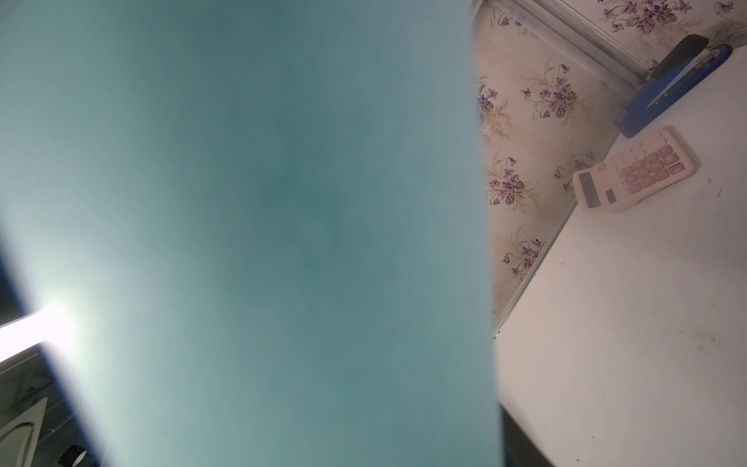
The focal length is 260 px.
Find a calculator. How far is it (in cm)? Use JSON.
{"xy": [642, 169], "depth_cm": 44.4}
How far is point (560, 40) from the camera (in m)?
0.579
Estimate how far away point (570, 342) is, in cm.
44.6
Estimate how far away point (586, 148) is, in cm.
63.0
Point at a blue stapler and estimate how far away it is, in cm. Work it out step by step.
Location: (670, 85)
Edges: (657, 66), (681, 96)
Size in pixels = √((681 − 657)² + (96 − 66)²) = 38 px
Real size ≈ 6.5 cm
Distance = focal length × real size ÷ size in pixels = 260 × 6.5 ÷ 38 = 44.5 cm
